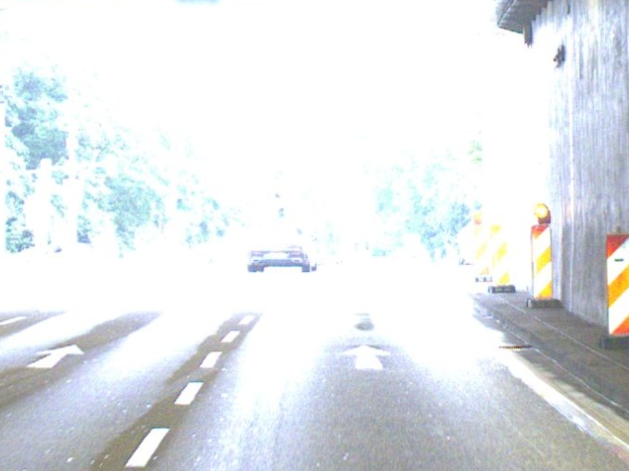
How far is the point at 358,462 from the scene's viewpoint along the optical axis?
18222 mm

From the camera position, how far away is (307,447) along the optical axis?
19.5m

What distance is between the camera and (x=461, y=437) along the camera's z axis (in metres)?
20.0

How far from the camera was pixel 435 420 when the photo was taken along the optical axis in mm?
21247

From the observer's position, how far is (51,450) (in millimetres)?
19271

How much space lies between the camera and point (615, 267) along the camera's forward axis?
38975mm
